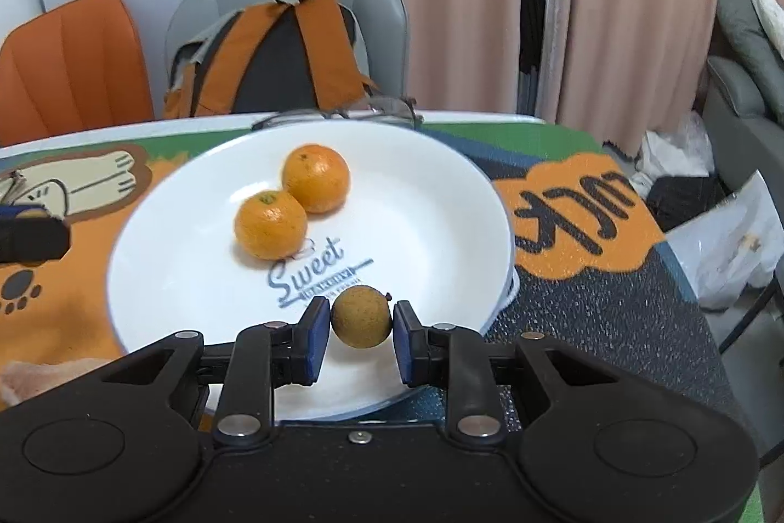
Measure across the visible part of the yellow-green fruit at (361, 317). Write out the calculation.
True span ~ 2.1 cm
Edge pixels: (361, 285), (361, 348)
Span in the image = 348 - 285 = 63 px
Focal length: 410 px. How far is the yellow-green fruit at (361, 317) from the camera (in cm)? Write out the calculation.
Depth = focal length * true span / span in the image = 410 * 2.1 / 63 = 13.7 cm
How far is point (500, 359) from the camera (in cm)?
8.5
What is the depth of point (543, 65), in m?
1.369
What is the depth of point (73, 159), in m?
0.365
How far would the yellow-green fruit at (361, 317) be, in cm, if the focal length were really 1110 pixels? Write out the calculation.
Depth = focal length * true span / span in the image = 1110 * 2.1 / 63 = 37.0 cm
